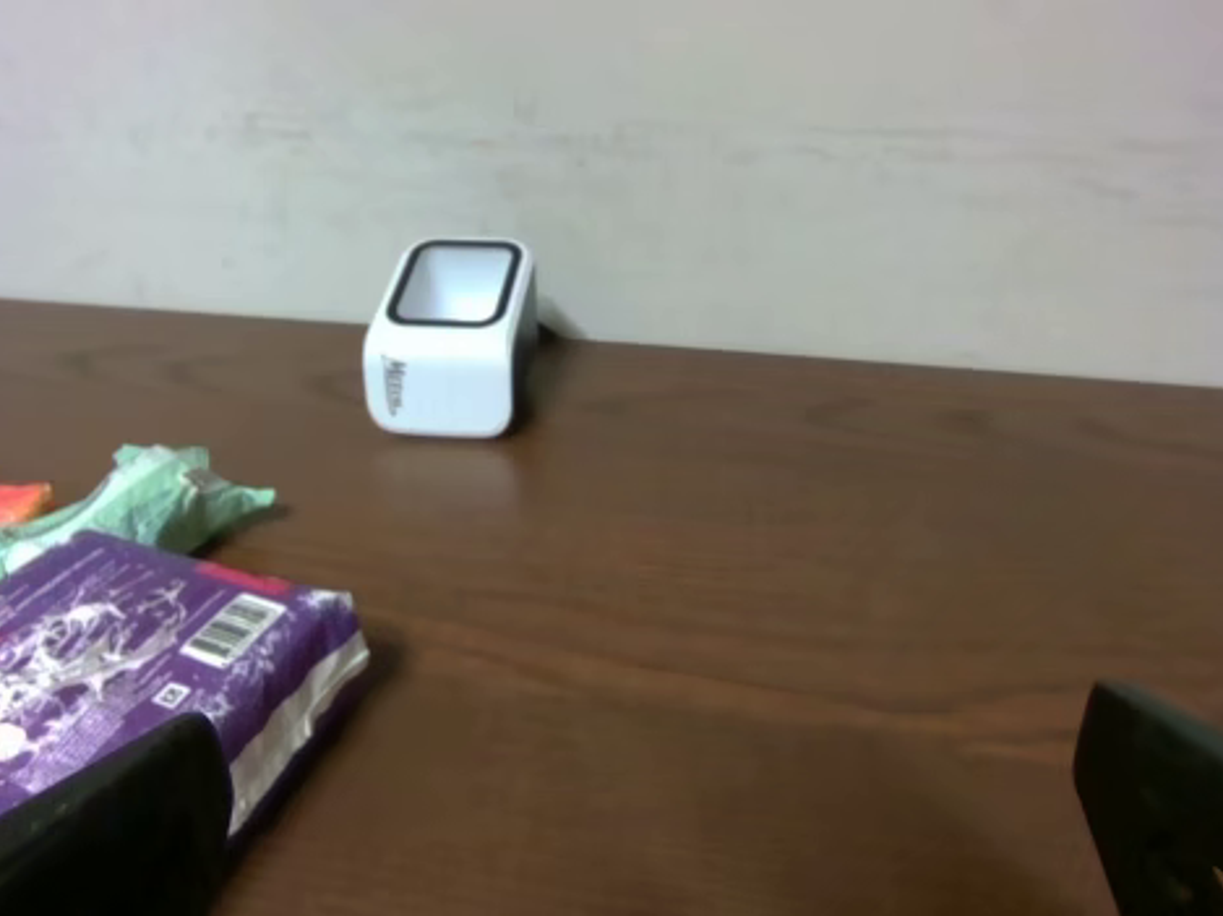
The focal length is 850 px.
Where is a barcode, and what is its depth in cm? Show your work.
Pixel: (249, 614)
Opposite edges: (201, 660), (262, 599)
Apparent size = √((262 - 201)² + (660 - 599)²) = 86 px
True size ≈ 2.8 cm
Depth = focal length × true size / apparent size = 850 × 2.8 / 86 = 27.7 cm
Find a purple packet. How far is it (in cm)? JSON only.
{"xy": [126, 638], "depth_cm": 26.5}
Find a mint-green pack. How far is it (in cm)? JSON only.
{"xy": [160, 504], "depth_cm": 37.5}
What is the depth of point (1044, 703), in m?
0.320
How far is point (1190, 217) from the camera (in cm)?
50.9
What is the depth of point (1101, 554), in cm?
39.9
